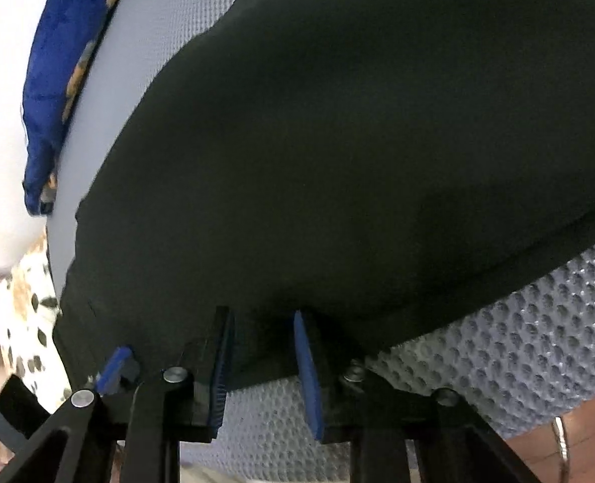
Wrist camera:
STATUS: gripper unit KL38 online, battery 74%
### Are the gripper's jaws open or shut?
Open

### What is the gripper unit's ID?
The gripper unit's ID is KL38.

### how far is it the spotted white cloth at column 28, row 296 to point column 244, row 127
A rough figure will do.
33 inches

### Using depth, how far is the spot at column 365, row 121 from point column 127, row 412? A rough figure will do.
5 inches

### 4 inches: is point column 244, row 127 farther than that from the camera? Write 1 for yes and 0 for no.
1

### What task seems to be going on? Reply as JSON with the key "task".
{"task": "handling a black cloth"}

### Please report the distance between the lens and the spot at column 365, row 121. A rough figure will do.
4 inches

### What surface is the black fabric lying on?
A grey, dimpled, padded surface

